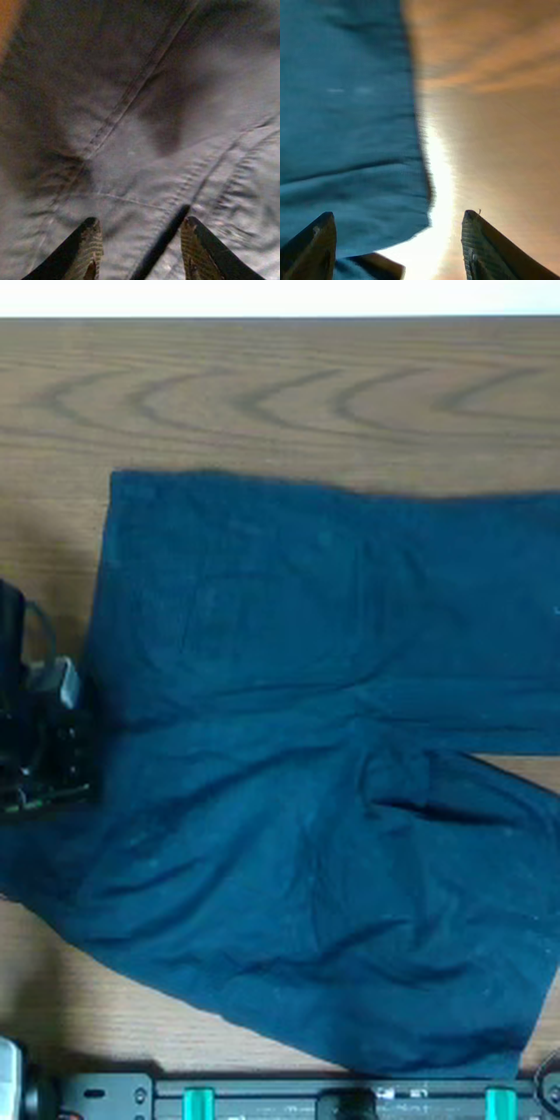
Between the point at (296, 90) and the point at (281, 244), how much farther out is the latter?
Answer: The range offset of the point at (281, 244) beyond the point at (296, 90) is 7.1 centimetres.
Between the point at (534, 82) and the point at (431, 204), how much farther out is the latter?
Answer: The range offset of the point at (431, 204) beyond the point at (534, 82) is 5.1 centimetres.
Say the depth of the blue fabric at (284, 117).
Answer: The camera is separated from the blue fabric at (284, 117) by 21.4 centimetres.
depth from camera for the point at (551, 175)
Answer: Measured from the camera, the point at (551, 175) is 21.2 centimetres away.
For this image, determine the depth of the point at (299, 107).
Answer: The point at (299, 107) is at a depth of 20.9 centimetres.
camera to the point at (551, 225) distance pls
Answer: The camera sees the point at (551, 225) at a depth of 23.0 centimetres.
